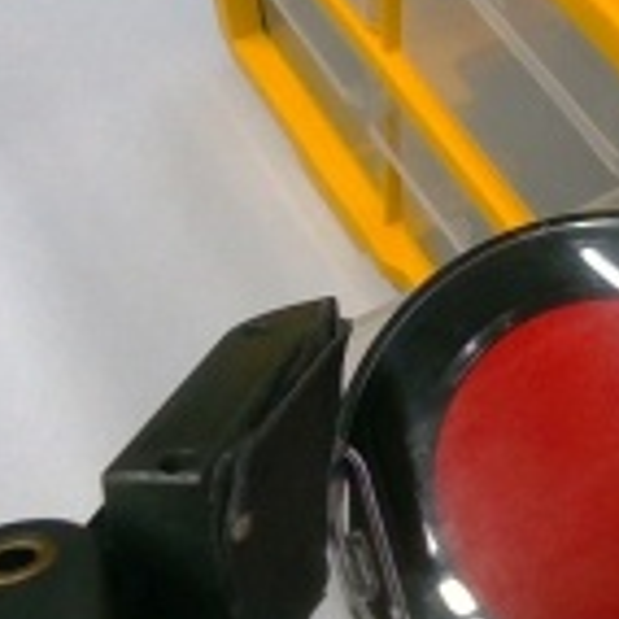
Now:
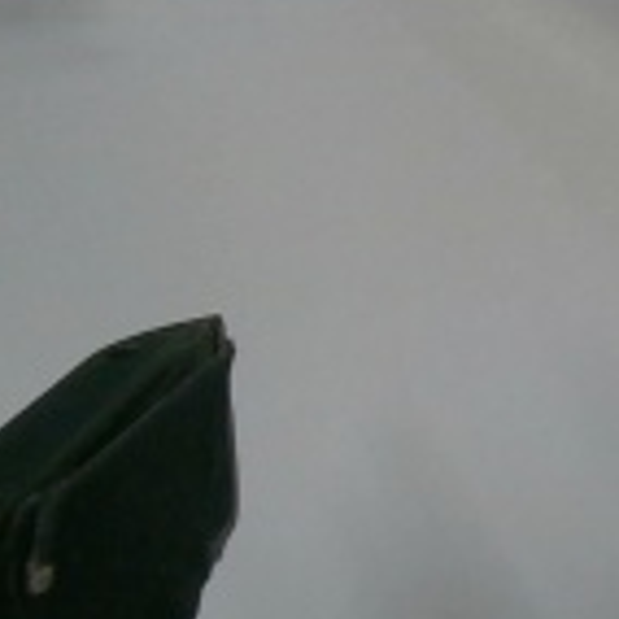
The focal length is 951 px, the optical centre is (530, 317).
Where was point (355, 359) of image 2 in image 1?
out of view
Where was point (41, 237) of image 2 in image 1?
out of view
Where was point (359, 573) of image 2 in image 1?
out of view
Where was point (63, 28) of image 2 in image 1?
out of view
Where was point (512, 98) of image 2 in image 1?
out of view
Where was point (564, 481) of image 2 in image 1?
out of view
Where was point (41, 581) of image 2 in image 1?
on the gripper
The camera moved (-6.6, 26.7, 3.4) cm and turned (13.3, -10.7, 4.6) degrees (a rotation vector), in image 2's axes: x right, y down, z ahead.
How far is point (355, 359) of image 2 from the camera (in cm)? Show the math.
Match in image 1: out of view, so can't triangulate
Estimated depth ≈ 19.3 cm
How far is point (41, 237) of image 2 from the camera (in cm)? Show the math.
Match in image 1: out of view, so can't triangulate
Estimated depth ≈ 22.9 cm
